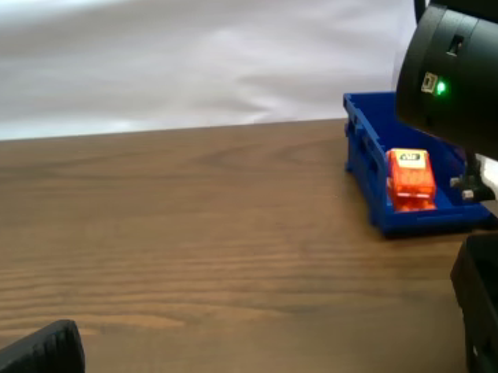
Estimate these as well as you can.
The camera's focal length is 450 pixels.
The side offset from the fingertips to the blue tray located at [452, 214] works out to 123 mm to the right.
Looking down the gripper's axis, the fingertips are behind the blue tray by 269 mm.
